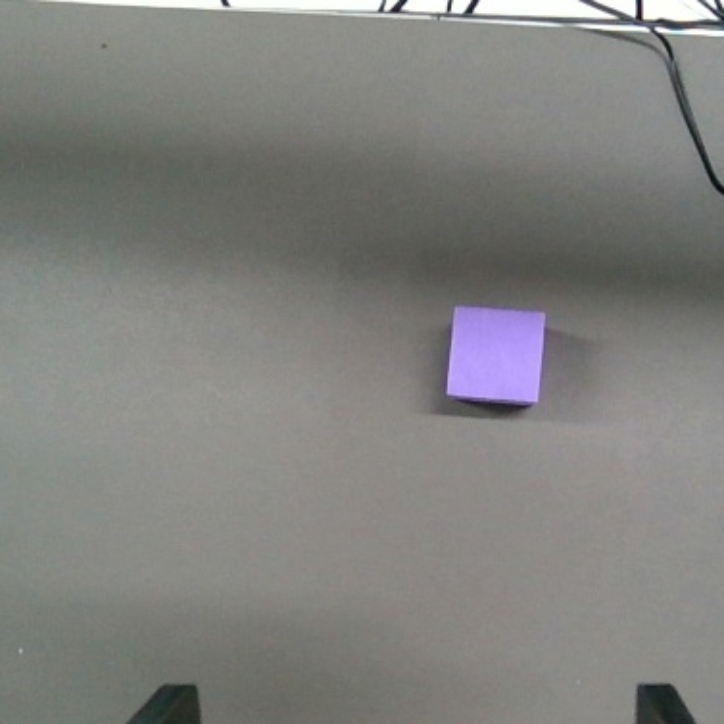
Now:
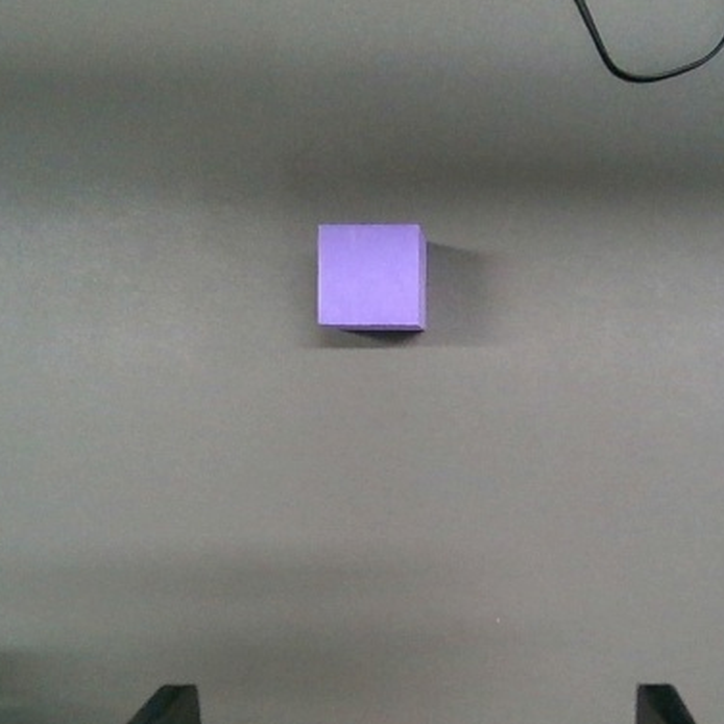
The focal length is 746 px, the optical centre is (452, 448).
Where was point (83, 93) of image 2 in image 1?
[241, 171]
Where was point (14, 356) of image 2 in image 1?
[149, 399]
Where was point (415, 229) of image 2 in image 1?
[542, 316]
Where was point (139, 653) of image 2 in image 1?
[233, 688]
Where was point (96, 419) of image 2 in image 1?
[219, 463]
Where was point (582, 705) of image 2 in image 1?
out of view
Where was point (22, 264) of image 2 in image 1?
[167, 317]
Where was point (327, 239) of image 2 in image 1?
[462, 319]
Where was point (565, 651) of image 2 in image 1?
hidden
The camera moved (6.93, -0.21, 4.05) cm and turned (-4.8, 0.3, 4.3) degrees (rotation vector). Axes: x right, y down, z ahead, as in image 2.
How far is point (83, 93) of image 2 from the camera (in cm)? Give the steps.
Match in image 1: (241, 171)
Lens distortion: small
Corrected for the turn = (241, 171) rotated by (4.8, -0.3, -4.3) degrees = (206, 115)
Shift in x = 206 - 83 = 123 px
Pixels from centre = 206 - 452 = -246 px
Depth = (focal length * move right - pixels from centre * move ahead) / shift = (746 * 6.93 - (-246) * 4.05) / 123 = (5169.78 - (-996.3)) / 123 = 6166.08 / 123 = 50.1 cm
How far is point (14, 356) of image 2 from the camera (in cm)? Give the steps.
Match in image 1: (149, 399)
Lens distortion: small
Corrected for the turn = (149, 399) rotated by (4.8, -0.3, -4.3) degrees = (137, 359)
Shift in x = 137 - 14 = 123 px
Pixels from centre = 137 - 452 = -315 px
Depth = (focal length * move right - pixels from centre * move ahead) / shift = (746 * 6.93 - (-315) * 4.05) / 123 = (5169.78 - (-1275.75)) / 123 = 6445.53 / 123 = 52.4 cm
